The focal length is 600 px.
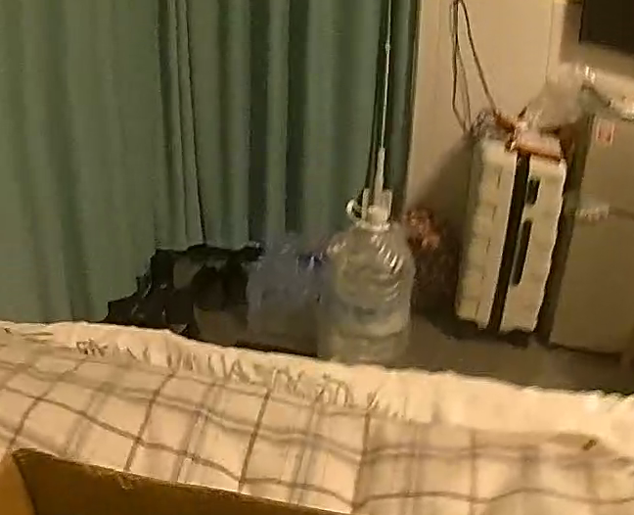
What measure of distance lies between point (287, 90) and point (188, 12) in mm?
483

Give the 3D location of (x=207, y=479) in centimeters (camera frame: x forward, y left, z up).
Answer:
(42.2, 8.1, -16.4)

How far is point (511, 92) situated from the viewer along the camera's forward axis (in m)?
2.054

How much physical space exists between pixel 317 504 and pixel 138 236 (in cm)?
187.8

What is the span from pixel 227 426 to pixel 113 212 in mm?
1592

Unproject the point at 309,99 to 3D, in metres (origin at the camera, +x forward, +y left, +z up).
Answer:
(2.186, 0.021, 0.588)

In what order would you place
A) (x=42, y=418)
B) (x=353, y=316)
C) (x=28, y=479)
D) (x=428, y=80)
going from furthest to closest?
(x=428, y=80) > (x=353, y=316) > (x=42, y=418) > (x=28, y=479)

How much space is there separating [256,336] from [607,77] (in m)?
1.552

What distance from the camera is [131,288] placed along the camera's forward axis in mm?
2099

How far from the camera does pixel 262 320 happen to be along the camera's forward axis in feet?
6.355

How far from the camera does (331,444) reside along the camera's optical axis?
47.8cm

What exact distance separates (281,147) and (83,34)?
2.995 ft

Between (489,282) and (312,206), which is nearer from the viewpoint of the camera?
(489,282)

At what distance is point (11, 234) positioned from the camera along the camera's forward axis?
4.449 ft

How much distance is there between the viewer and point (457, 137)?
2166 millimetres

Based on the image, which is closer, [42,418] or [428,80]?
[42,418]

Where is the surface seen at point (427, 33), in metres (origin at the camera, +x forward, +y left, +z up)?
(2.057, -0.399, 0.817)

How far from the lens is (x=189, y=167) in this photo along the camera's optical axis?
2.320 m

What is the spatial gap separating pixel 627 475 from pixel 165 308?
69.33 inches

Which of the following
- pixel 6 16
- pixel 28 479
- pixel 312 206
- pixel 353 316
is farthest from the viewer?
pixel 312 206

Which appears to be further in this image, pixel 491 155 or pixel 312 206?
pixel 312 206

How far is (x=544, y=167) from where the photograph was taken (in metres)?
1.707

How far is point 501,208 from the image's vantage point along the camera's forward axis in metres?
1.783
